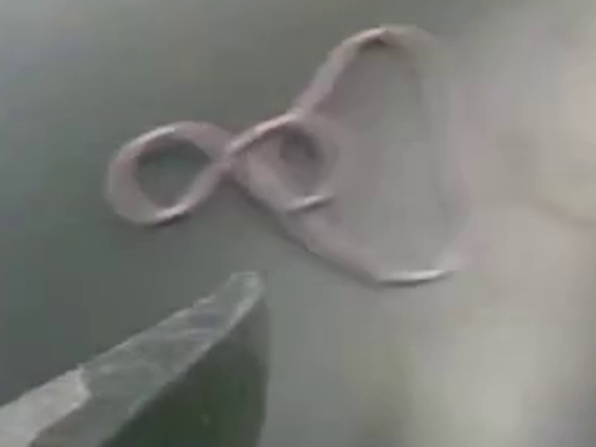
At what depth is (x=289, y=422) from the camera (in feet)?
0.588

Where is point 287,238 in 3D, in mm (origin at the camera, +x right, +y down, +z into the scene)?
(-2, 4, 191)

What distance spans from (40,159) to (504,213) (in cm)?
11.7

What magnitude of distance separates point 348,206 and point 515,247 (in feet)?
0.152

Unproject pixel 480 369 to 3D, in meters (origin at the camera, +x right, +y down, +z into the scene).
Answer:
(0.046, 0.036, 0.187)

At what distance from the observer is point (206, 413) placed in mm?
84

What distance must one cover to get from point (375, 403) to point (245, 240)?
0.050m

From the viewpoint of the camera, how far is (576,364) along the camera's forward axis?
0.623ft

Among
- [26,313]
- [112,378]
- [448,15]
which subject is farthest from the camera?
[448,15]

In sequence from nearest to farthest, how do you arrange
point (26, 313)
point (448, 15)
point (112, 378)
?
point (112, 378)
point (26, 313)
point (448, 15)

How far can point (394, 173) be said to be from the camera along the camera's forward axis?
0.651 feet

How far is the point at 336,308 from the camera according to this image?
0.615 feet

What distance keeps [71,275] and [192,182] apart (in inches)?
1.36

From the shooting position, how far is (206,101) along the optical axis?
198 millimetres

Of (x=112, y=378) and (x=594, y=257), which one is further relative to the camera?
(x=594, y=257)

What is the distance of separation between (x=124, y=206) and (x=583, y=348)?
0.121 meters

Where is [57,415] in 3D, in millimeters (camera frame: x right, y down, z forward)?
(-20, 16, 70)

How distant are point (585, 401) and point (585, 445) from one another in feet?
0.035

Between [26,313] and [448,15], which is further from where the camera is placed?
[448,15]

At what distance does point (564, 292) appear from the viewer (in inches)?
7.68

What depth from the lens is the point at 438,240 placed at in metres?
0.195

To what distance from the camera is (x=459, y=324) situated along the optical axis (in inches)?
7.46
